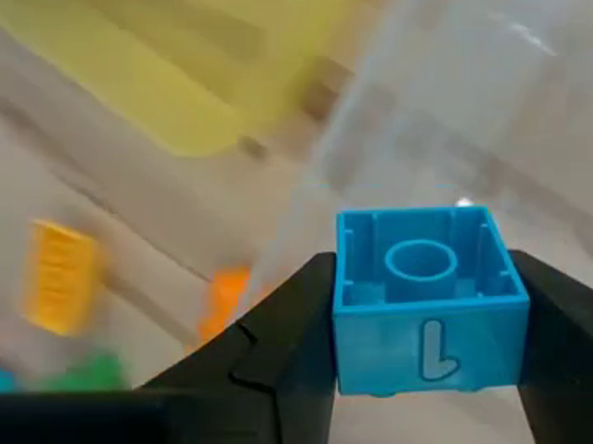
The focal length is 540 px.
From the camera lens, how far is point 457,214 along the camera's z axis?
0.339 ft

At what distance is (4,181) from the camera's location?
1.204ft

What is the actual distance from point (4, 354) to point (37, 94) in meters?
0.180

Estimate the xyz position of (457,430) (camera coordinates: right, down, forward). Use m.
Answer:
(0.083, 0.107, 0.270)

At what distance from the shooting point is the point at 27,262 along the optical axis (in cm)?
37.2

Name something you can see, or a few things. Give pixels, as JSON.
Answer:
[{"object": "small blue block", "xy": [429, 301]}]

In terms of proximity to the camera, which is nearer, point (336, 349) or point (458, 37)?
point (336, 349)

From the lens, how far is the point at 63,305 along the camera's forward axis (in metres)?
0.335

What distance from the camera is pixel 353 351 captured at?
8.7 centimetres

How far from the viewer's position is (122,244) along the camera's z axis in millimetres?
337

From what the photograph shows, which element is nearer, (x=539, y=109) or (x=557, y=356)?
(x=557, y=356)

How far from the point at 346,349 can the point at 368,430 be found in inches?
8.92

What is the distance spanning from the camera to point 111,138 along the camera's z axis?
32.5cm

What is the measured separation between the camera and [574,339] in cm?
7.0

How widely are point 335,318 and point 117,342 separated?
298 mm

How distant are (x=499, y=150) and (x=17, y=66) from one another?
28.7 cm

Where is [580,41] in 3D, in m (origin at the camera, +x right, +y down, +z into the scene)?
(0.122, -0.077, 0.211)

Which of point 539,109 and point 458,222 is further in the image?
point 539,109
